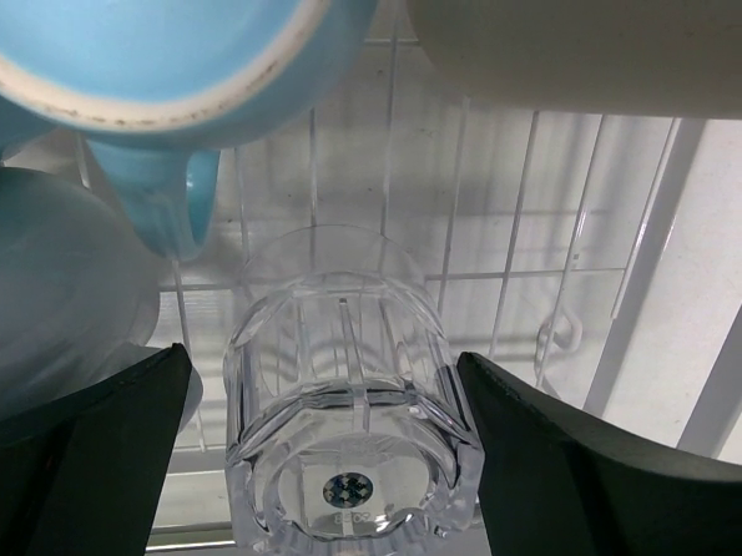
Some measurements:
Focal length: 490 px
### Left or right: which way must the jaws travel to line up with the blue cup at pixel (166,81)? Reply in plain English.
Left!

### How far off is the handle at pixel (163,186) from the hand's fingertips? Measure in cm. Roughly is fine. Reply in plain English.
8 centimeters away.

